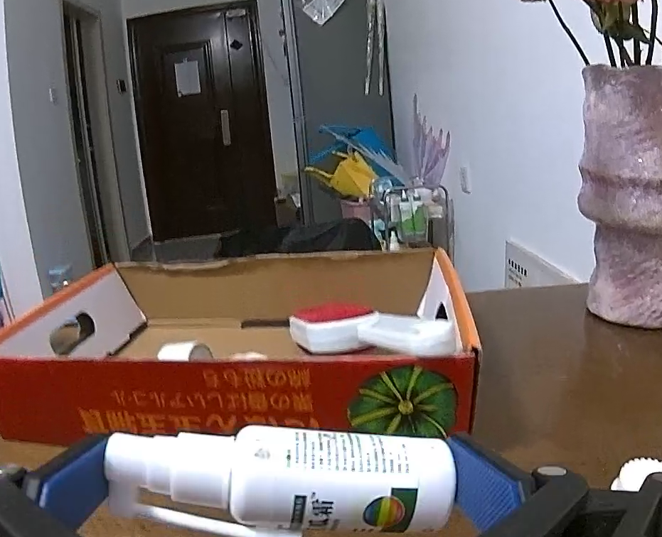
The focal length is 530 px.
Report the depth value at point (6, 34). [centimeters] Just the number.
213.0
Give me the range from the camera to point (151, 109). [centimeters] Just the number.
433.4
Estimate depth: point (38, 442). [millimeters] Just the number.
308
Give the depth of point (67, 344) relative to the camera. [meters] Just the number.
0.400
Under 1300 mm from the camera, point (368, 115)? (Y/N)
N
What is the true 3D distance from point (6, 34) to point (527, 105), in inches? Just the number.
95.5
